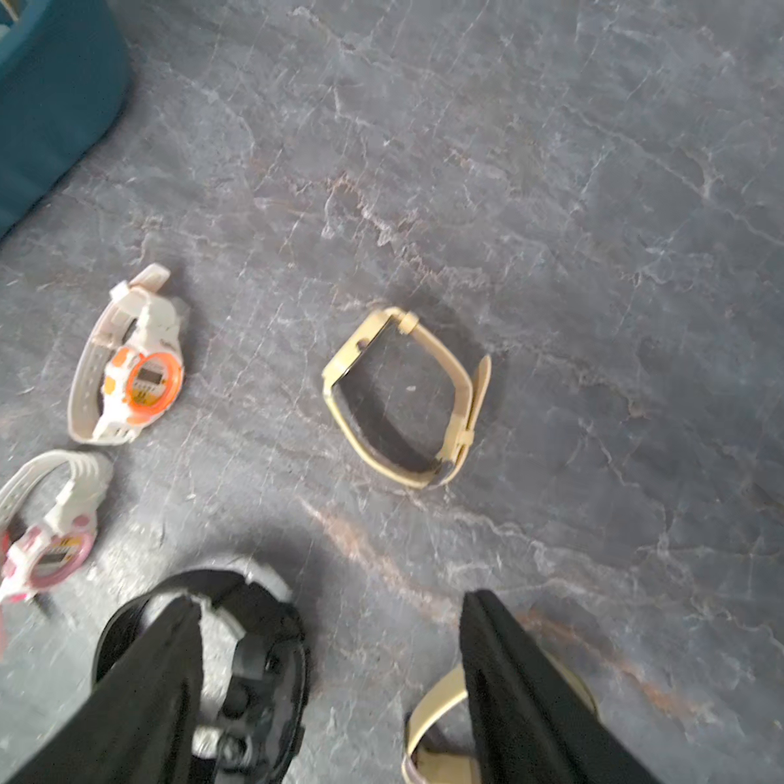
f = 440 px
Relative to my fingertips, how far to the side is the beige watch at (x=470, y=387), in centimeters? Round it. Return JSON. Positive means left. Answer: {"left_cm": -5}
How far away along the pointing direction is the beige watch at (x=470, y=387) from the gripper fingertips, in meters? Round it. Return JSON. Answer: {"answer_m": 0.09}
